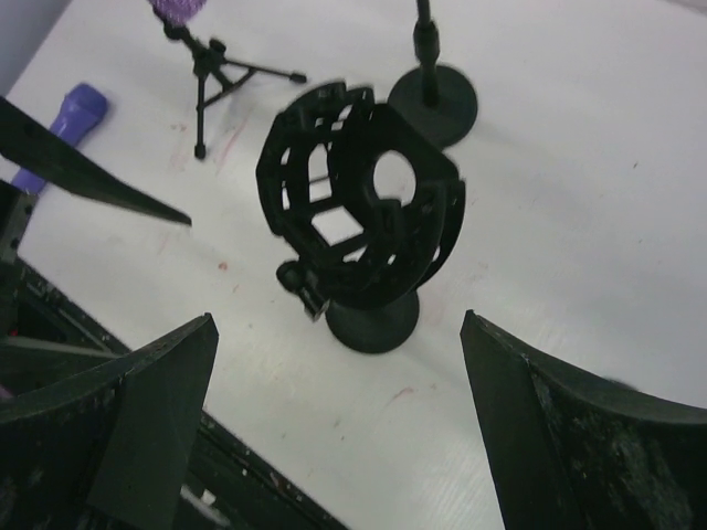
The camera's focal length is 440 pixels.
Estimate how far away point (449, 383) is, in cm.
47.9
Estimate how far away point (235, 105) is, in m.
0.59
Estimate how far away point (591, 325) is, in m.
0.46
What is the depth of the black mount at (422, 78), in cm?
51.4
